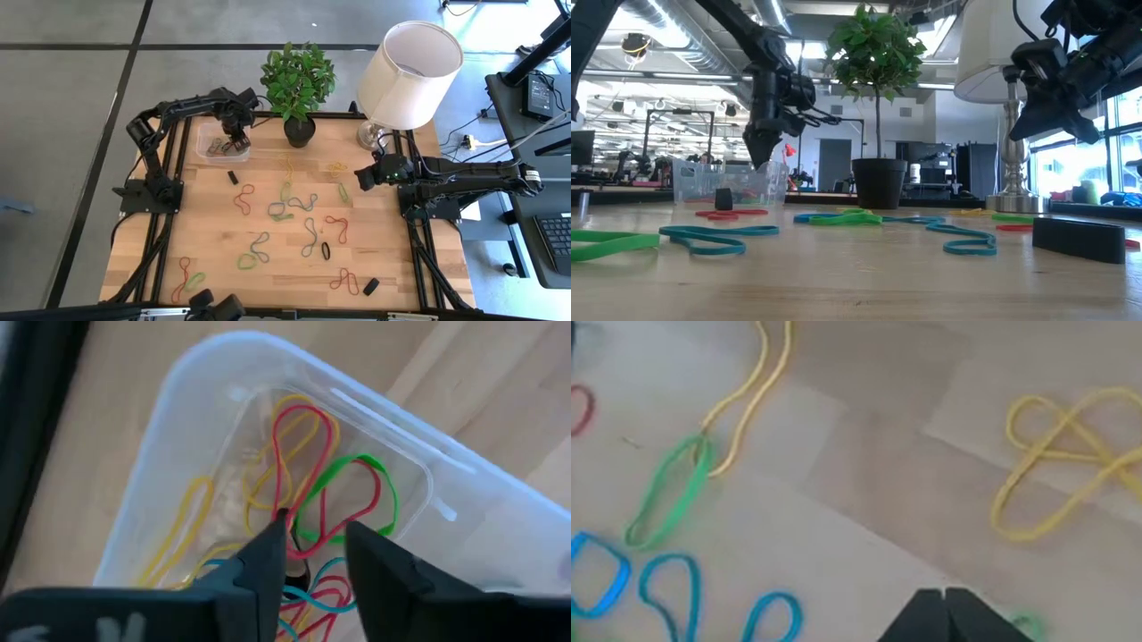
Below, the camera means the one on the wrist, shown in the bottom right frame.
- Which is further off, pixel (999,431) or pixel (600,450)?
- I'd go with pixel (600,450).
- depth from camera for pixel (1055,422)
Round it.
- 9 inches or so.
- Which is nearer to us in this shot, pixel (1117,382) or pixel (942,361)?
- Pixel (1117,382), by the look of it.
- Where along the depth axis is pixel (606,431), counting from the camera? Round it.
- About 16 inches from the camera.
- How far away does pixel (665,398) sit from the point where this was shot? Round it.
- I'd estimate 15 inches.
